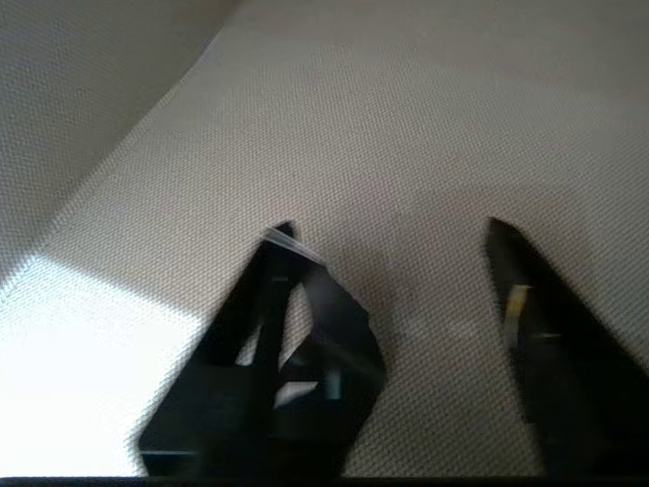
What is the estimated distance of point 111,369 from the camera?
5.03 inches

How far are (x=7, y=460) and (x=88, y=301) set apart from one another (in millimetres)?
45

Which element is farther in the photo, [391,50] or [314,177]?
[391,50]

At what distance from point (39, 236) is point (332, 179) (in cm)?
10.2

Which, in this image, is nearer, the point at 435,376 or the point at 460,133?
the point at 435,376

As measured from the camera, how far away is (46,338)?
136 millimetres

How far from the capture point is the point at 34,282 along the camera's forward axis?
147mm

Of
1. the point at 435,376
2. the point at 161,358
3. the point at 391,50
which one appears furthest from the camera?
the point at 391,50

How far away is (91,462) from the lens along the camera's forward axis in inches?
4.56

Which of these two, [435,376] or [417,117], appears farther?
[417,117]

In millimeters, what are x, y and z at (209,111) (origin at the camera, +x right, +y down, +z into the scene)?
(-45, -52, 178)

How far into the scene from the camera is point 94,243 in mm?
152

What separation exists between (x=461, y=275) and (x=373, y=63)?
0.330 feet

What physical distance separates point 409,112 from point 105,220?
0.114 metres

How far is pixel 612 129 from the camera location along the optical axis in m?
0.144

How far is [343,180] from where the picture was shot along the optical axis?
15.0 centimetres

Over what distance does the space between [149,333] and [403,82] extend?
0.419 feet

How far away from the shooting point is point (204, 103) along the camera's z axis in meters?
0.180

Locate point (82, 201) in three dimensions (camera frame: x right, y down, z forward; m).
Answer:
(-0.086, -0.015, 0.162)

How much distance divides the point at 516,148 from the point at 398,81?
0.054 m

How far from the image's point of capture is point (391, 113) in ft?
0.535

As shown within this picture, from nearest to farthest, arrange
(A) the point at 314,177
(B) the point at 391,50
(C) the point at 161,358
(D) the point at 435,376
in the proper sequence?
(D) the point at 435,376
(C) the point at 161,358
(A) the point at 314,177
(B) the point at 391,50

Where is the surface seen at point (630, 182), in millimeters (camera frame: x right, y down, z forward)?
(98, -20, 133)
